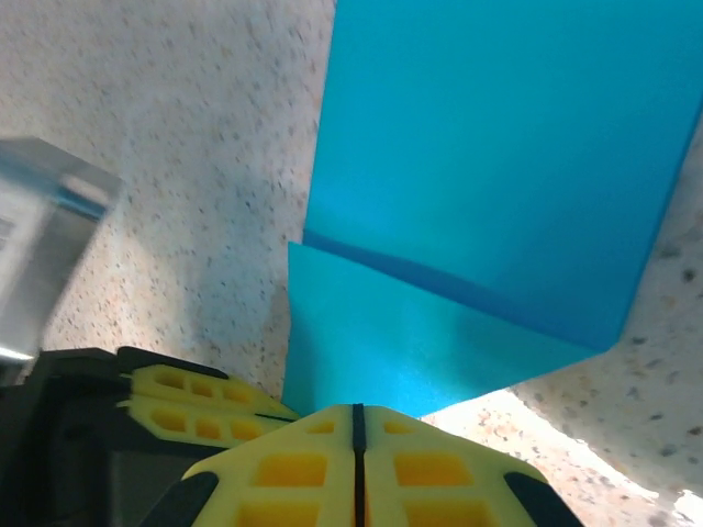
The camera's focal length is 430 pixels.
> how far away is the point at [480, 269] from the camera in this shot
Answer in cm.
11.1 cm
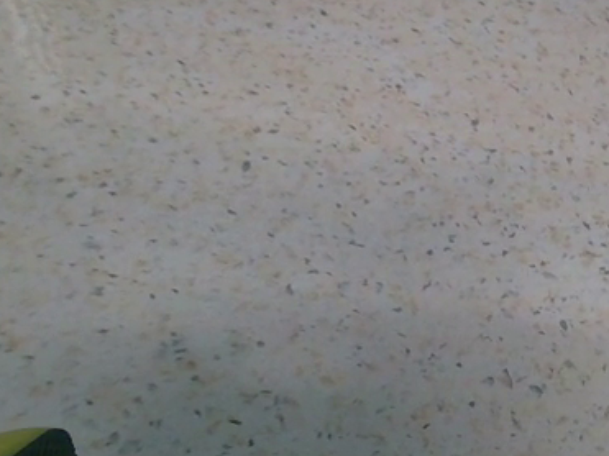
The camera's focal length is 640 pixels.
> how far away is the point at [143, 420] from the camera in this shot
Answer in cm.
18.5 cm
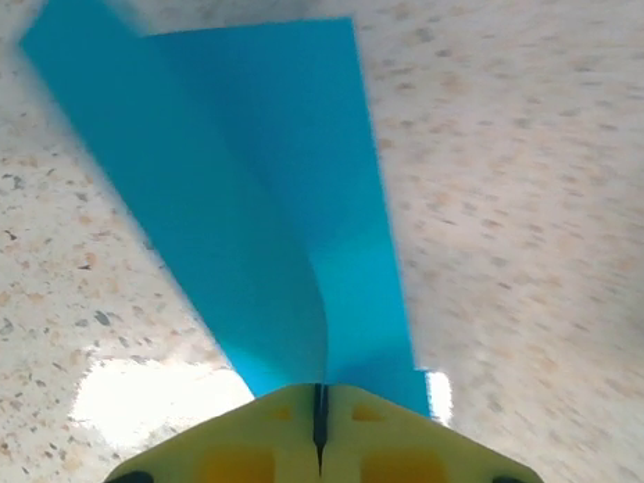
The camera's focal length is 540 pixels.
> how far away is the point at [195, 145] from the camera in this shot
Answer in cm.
14.9 cm
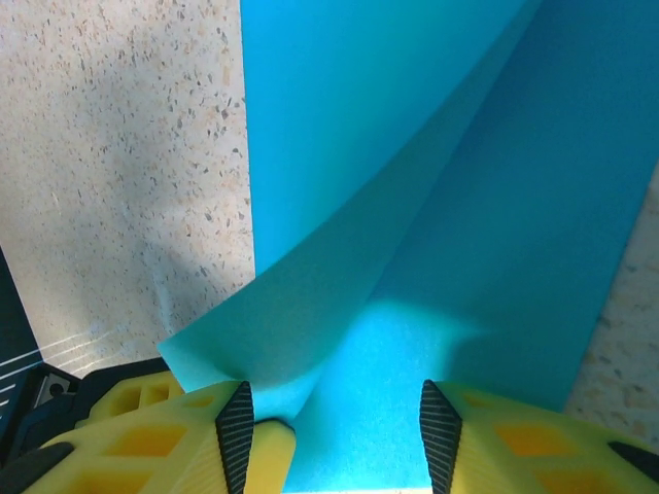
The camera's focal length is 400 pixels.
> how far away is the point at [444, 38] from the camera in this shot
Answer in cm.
7.4 cm
